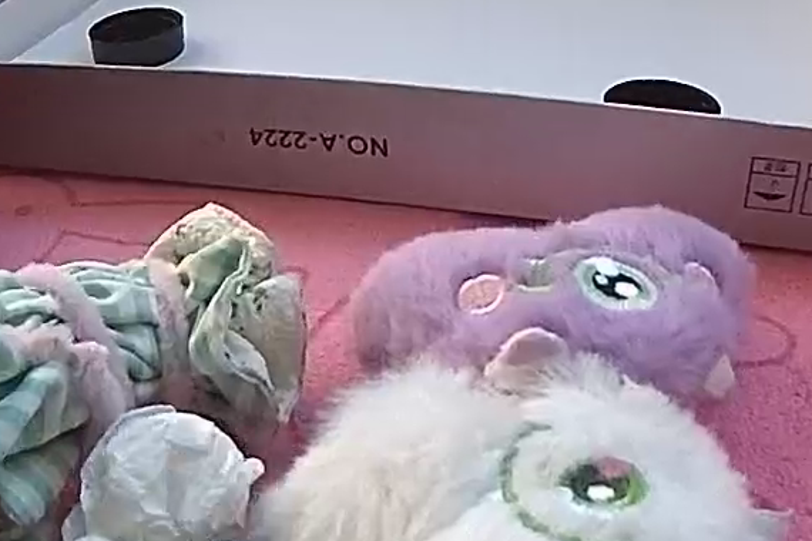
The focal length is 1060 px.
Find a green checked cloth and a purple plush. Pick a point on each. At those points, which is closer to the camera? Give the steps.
Green checked cloth: pixel (7, 368), depth ~ 14.1 cm
Purple plush: pixel (648, 291), depth ~ 19.1 cm
Depths: 14.1 < 19.1
Closer to the camera: green checked cloth
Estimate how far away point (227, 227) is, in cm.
19.4
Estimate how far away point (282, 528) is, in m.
0.150
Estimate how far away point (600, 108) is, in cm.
24.8
